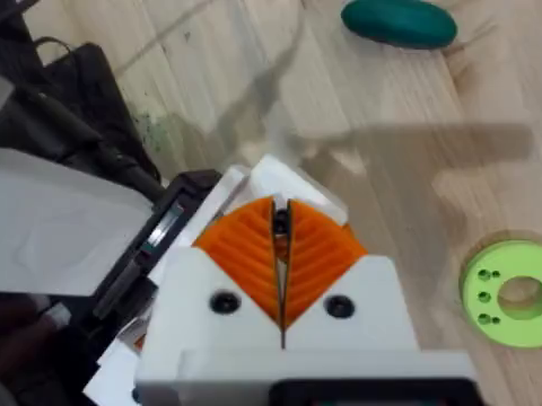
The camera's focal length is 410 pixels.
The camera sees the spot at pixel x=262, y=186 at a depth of 21 cm.
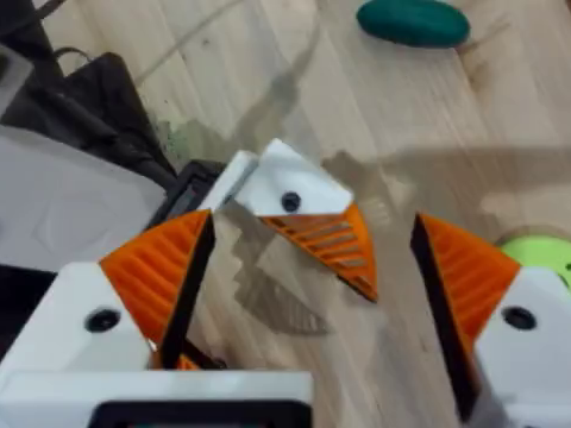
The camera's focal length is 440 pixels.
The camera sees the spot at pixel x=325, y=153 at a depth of 40 cm.
